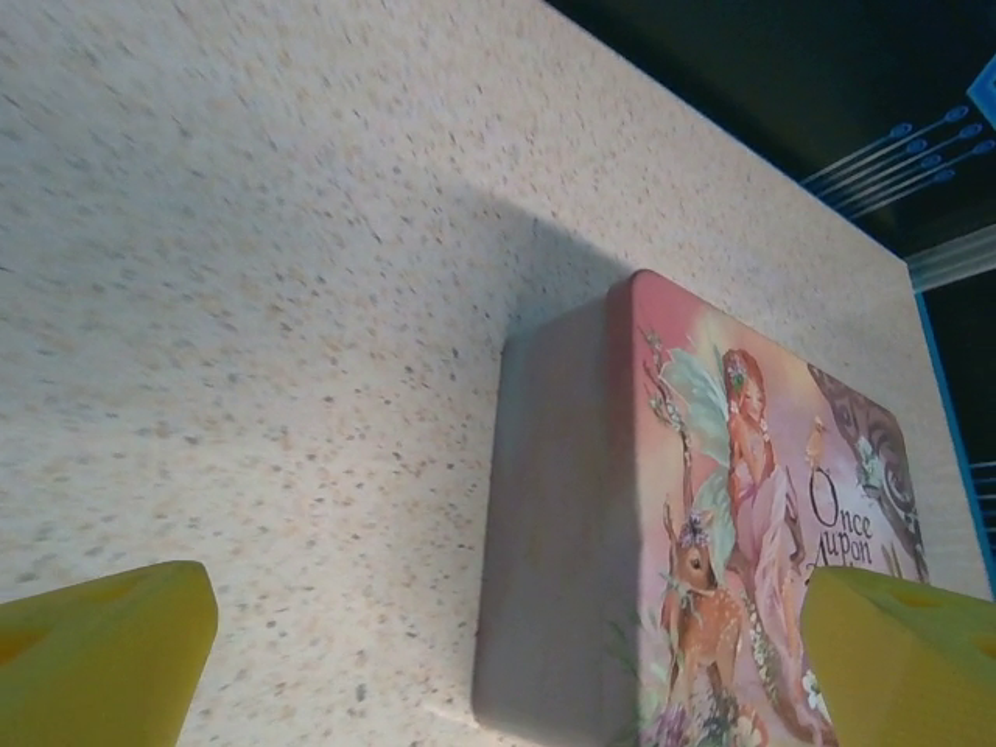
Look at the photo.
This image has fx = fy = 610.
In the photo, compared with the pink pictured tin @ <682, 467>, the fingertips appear lower.
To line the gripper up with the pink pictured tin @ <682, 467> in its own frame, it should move 0.06 m to the right and 0.06 m down.
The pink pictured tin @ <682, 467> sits 0.14 m from the gripper's fingertips.
